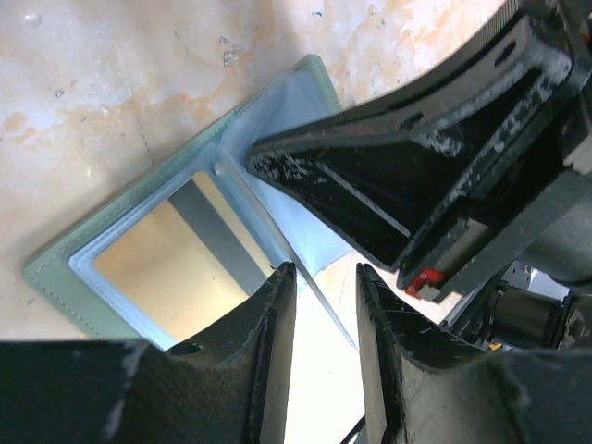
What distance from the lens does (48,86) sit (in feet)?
0.442

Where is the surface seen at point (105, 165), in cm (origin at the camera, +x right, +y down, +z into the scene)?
(-6.9, -2.1, 15.0)

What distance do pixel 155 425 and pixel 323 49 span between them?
0.203 metres

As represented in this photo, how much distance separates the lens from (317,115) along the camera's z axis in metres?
0.212

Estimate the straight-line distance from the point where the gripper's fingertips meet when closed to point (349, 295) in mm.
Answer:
119

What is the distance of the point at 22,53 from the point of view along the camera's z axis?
12.9 centimetres

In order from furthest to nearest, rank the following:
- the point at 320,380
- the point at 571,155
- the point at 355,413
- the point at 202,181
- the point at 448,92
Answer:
the point at 355,413, the point at 320,380, the point at 202,181, the point at 448,92, the point at 571,155

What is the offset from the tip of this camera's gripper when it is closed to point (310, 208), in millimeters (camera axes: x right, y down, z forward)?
(-5, -25, 26)

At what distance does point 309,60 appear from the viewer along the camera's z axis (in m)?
0.202

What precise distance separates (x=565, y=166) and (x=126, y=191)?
0.147 m

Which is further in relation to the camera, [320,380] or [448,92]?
[320,380]

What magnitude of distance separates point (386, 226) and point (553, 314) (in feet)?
0.971

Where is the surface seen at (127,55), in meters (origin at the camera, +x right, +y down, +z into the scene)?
(-0.061, -0.060, 0.148)

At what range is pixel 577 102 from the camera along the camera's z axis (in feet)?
0.319

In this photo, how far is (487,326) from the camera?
39.5 centimetres

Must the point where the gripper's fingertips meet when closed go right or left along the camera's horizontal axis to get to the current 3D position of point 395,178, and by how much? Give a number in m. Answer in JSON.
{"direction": "right", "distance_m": 0.027}

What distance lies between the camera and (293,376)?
24.0 cm

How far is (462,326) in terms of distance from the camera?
37.3cm

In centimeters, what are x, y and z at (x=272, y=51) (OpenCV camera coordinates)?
(-1.1, -8.0, 18.7)

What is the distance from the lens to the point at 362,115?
0.151 meters

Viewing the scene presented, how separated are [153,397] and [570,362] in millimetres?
36

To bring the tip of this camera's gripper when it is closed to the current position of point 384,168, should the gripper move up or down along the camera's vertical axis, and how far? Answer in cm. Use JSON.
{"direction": "up", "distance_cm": 4.0}

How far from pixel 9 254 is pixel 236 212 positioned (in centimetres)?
8.7

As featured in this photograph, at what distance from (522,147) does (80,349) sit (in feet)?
0.380

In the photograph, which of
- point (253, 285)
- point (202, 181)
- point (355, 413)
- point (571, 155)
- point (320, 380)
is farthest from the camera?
point (355, 413)

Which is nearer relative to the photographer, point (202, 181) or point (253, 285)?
point (202, 181)

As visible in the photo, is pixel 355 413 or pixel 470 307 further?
pixel 470 307
